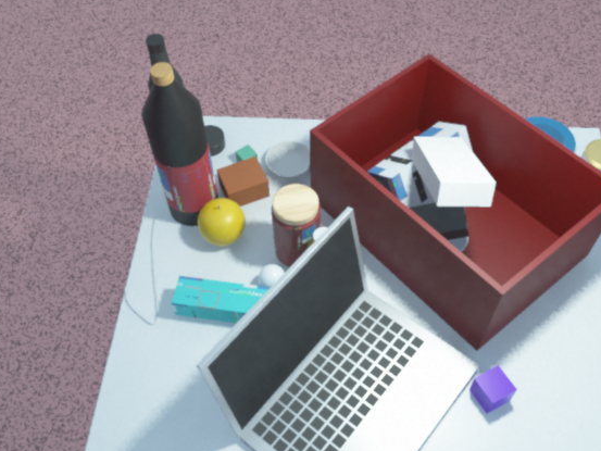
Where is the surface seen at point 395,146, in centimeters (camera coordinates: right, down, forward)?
(17.1, -14.4, 125.3)

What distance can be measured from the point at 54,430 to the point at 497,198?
1.122 meters

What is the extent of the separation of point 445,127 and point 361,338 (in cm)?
38.4

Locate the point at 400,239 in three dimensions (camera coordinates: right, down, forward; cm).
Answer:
(14.8, 2.1, 101.7)

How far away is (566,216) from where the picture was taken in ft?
3.579

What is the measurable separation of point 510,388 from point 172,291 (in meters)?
0.527

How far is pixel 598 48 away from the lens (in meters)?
2.281

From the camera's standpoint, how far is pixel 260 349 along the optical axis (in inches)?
35.15

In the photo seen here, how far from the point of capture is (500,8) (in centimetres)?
241.1

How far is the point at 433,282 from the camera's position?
1010 millimetres

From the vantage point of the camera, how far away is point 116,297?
1.775 metres

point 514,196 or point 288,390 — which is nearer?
point 288,390

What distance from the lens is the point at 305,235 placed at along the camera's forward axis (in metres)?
1.032

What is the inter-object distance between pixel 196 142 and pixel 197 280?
213 mm

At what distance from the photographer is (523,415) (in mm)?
964

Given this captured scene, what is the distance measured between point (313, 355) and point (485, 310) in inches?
10.00

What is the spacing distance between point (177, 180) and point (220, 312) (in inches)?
8.49

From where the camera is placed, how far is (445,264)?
95.5 centimetres

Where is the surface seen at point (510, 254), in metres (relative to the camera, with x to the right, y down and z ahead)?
(0.337, 0.047, 1.114)
